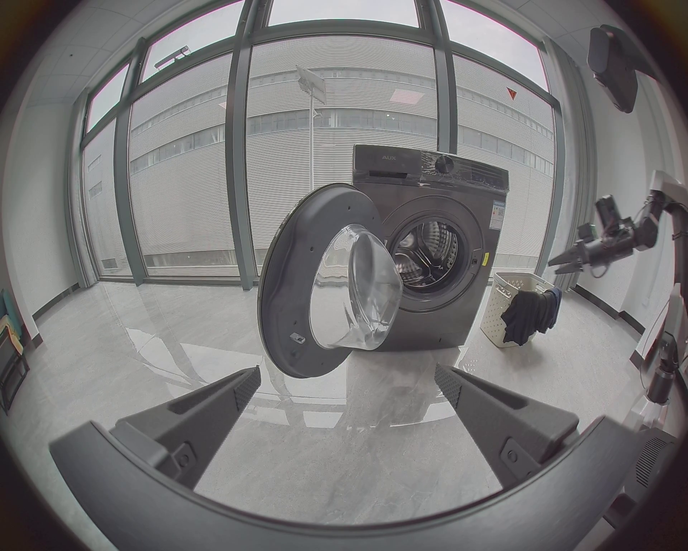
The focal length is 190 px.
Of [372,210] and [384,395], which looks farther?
[384,395]

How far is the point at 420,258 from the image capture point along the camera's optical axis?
698 mm

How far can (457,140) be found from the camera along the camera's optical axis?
971 mm

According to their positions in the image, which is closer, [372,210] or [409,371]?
[372,210]

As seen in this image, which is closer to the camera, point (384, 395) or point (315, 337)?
point (315, 337)

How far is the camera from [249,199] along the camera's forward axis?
1.26m

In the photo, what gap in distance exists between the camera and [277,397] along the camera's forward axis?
0.61 meters

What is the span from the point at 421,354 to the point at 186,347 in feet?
3.97

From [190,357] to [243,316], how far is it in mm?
406

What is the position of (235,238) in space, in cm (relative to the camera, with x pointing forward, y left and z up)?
(122.9, 78.2, 27.0)

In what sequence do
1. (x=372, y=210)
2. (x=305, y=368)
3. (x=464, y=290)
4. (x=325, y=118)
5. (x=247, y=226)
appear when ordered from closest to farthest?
1. (x=305, y=368)
2. (x=372, y=210)
3. (x=464, y=290)
4. (x=325, y=118)
5. (x=247, y=226)

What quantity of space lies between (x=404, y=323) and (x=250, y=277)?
3.980 feet

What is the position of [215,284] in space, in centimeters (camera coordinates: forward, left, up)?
(145.8, 114.1, -8.2)

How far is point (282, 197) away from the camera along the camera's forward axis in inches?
49.64

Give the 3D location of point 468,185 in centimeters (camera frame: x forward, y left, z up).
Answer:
(52.0, -42.4, 30.3)

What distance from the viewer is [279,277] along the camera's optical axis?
263 mm

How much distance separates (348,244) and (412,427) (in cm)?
63.4

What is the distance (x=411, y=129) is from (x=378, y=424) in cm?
166.1

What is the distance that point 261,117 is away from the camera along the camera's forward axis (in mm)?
1015

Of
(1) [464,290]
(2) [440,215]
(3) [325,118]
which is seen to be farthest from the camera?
(3) [325,118]

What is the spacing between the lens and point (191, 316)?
3.348ft

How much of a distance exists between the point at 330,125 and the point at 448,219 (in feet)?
3.47

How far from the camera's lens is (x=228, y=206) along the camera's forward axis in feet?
4.12
